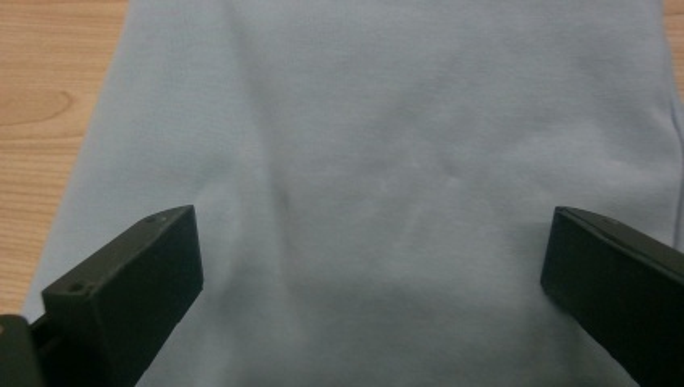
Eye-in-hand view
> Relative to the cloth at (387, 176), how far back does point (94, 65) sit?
1.2 in
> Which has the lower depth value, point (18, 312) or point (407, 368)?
Point (407, 368)
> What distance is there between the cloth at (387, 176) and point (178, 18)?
4.6 in
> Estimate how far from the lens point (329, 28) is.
5.5 in
